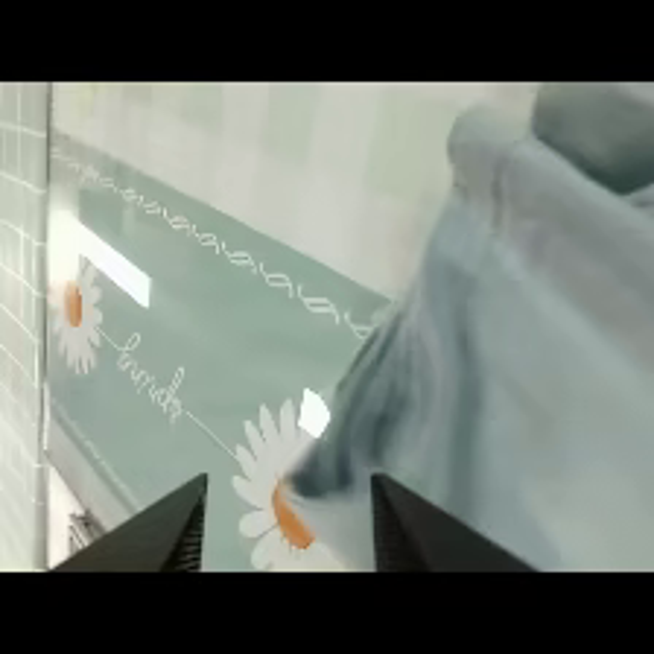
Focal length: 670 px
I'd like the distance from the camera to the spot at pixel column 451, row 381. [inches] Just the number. 10.1
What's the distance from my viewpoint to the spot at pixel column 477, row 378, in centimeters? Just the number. 24.7
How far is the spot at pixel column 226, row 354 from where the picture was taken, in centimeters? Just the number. 39.1
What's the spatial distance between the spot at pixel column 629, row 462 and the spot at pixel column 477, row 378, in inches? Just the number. 2.3
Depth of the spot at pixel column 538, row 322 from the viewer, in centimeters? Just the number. 22.2
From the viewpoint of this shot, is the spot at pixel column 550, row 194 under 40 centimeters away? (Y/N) Y.
